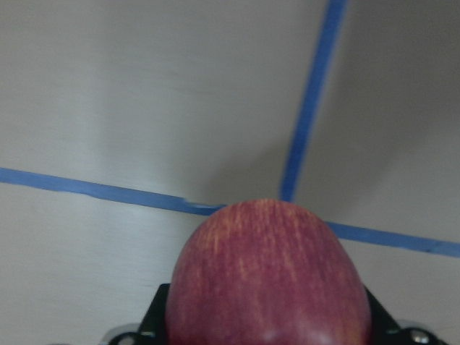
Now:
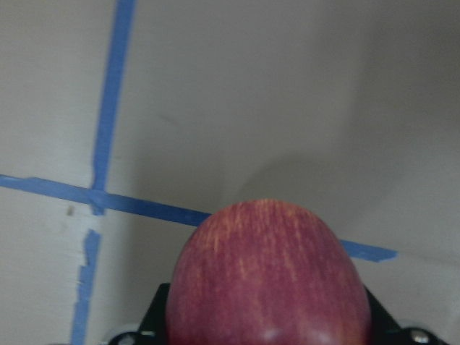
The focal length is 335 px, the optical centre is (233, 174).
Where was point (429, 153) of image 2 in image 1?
out of view
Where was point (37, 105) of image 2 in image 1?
[220, 139]
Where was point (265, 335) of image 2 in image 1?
moved
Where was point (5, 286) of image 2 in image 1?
hidden
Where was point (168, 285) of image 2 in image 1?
on the gripper
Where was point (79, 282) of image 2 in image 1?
hidden
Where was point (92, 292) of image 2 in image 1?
hidden
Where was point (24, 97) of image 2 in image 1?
[208, 132]
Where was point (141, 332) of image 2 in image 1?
on the gripper
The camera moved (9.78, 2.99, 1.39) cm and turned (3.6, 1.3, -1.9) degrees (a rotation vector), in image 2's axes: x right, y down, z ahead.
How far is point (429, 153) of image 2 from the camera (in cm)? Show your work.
Match in image 1: out of view, so can't triangulate
Depth ≈ 19.0 cm
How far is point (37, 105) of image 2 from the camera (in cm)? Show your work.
Match in image 1: (220, 139)
Lens distortion: small
Without the rotation = (220, 139) rotated by (-3.6, -1.3, 1.9) degrees = (213, 160)
Shift in x = 213 - 37 = 176 px
Pixels from centre = 213 - 233 = -20 px
Depth = (focal length · move right - pixels from centre · move ahead) / shift = (335 · 9.78 - (-20) · 1.39) / 176 = (3276.3 - (-27.8)) / 176 = 3304.1 / 176 = 18.8 cm
